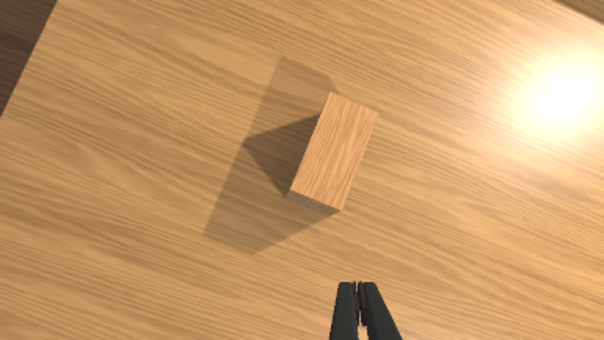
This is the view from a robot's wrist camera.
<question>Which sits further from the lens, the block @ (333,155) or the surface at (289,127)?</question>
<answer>The surface at (289,127).</answer>
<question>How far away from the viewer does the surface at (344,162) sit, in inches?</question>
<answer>16.2 inches.</answer>
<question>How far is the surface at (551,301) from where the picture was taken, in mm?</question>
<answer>476 millimeters.</answer>
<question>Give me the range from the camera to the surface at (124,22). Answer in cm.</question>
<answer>48.1 centimeters.</answer>
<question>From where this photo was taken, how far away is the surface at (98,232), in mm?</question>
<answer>446 millimeters.</answer>
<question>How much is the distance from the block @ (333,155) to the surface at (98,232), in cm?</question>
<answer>22.0 centimeters.</answer>
